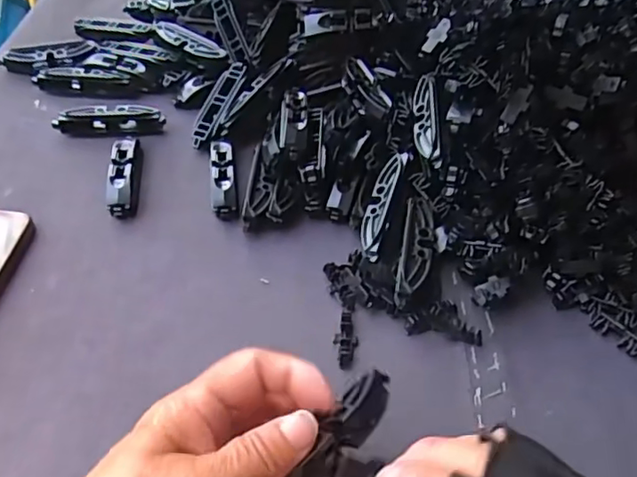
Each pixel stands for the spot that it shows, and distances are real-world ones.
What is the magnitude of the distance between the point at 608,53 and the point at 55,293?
367 millimetres

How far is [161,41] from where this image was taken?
49.7 centimetres

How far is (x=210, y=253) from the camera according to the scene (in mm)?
389

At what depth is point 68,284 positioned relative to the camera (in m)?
0.37

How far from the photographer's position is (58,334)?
34.2 cm

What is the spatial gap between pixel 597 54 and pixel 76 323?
353 mm

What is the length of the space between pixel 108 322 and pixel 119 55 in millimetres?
259

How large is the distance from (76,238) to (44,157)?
91 millimetres

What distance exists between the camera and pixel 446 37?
0.39 metres

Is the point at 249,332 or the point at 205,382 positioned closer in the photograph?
the point at 205,382

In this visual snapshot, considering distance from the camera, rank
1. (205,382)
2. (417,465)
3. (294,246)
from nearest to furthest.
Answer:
(417,465), (205,382), (294,246)

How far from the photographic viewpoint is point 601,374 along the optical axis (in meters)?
0.34

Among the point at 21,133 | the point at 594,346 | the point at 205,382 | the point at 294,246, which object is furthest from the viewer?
the point at 21,133

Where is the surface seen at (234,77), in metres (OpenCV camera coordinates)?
(-0.067, -0.128, 0.465)

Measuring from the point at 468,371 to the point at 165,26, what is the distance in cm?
37.5

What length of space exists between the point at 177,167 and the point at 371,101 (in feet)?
0.50

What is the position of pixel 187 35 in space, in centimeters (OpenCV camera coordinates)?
(-11.1, -17.3, 49.6)

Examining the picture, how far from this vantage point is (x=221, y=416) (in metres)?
0.23

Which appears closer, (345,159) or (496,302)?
(496,302)

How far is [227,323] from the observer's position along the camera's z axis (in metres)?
0.35

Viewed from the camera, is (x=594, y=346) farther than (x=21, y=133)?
No

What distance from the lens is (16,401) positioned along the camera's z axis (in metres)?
0.31

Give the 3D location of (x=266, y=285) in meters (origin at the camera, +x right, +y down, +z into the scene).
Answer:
(-0.033, 0.030, 0.373)
